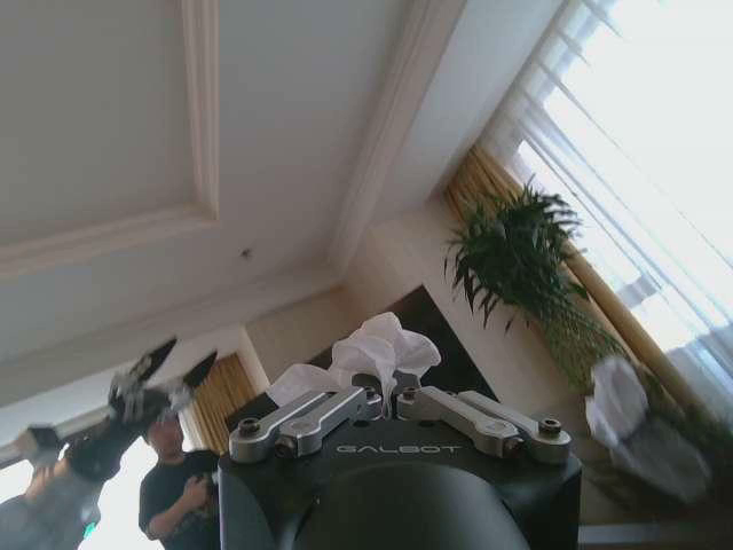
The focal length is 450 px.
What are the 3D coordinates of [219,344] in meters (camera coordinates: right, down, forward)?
(-1.126, 0.527, 3.542)

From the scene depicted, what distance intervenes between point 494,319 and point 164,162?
220.4 centimetres

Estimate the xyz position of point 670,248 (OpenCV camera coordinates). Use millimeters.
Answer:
(1586, -153, 2283)

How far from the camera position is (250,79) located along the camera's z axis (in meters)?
1.888

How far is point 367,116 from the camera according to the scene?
2517 millimetres

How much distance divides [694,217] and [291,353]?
8.855ft

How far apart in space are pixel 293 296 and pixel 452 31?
2273 millimetres

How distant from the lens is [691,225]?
85.46 inches

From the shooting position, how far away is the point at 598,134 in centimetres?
242.8

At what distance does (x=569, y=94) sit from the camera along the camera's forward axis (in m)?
2.495

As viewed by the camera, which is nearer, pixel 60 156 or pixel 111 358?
pixel 60 156

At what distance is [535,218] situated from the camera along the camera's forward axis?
2.132 meters

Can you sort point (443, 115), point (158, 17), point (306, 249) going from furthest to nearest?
point (306, 249), point (443, 115), point (158, 17)

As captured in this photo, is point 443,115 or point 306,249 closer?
point 443,115

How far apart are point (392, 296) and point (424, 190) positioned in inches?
30.64

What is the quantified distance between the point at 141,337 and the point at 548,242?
2.689 m

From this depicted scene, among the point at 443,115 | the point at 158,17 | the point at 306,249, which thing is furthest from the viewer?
the point at 306,249

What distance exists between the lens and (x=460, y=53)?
209.9 centimetres

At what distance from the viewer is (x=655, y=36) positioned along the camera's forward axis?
81.16 inches

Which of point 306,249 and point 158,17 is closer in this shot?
point 158,17

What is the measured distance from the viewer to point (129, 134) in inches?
77.38

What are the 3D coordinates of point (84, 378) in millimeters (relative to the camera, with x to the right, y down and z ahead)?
(-1828, 665, 2925)

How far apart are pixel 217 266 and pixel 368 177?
3.848 feet
